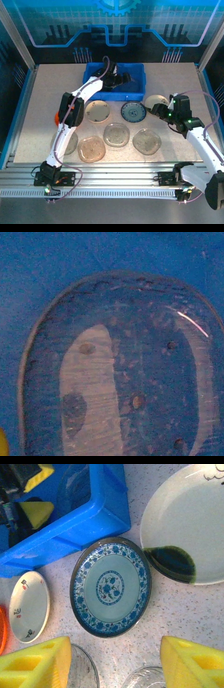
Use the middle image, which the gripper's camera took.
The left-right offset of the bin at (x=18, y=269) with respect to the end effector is 0.054 m to the left.
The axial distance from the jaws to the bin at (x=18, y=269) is 0.054 m.
